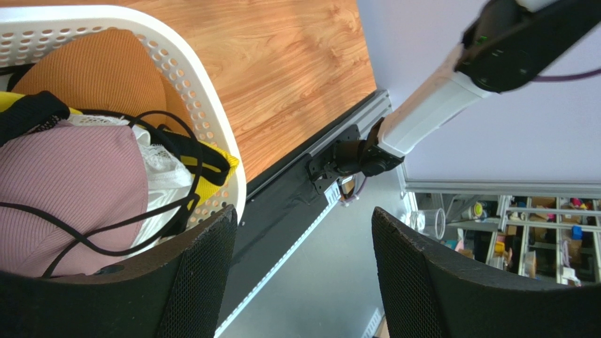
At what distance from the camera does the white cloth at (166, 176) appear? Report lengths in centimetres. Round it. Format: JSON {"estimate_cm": 27}
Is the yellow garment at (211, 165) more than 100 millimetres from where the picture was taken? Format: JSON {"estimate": true}
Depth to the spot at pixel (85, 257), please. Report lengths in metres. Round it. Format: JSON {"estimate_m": 0.22}
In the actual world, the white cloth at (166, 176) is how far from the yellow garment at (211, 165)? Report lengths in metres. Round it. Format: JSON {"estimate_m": 0.05}
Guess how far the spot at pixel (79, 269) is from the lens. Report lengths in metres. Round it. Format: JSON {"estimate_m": 0.22}
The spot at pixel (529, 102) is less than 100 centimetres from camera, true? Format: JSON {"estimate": true}
